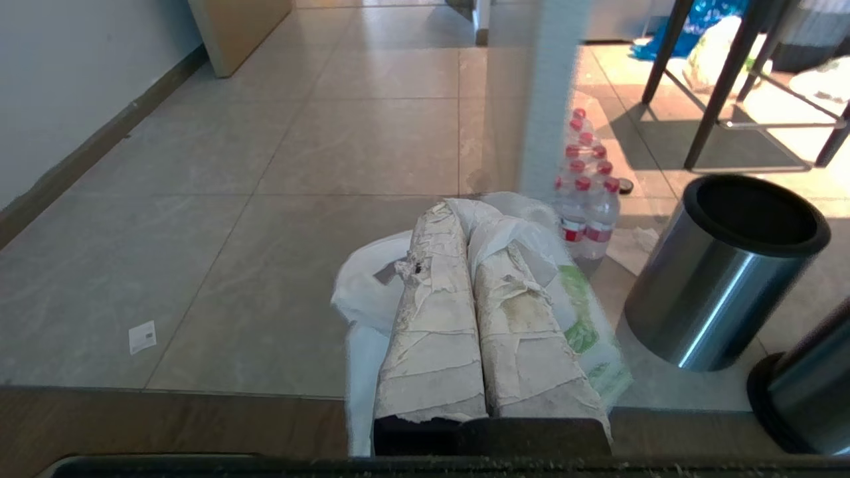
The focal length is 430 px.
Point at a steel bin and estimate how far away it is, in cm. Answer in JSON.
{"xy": [724, 272], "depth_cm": 67.4}
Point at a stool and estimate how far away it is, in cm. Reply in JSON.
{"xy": [724, 72], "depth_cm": 109.3}
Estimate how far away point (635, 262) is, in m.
1.031
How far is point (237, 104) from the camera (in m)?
1.715
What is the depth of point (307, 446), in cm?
75.3
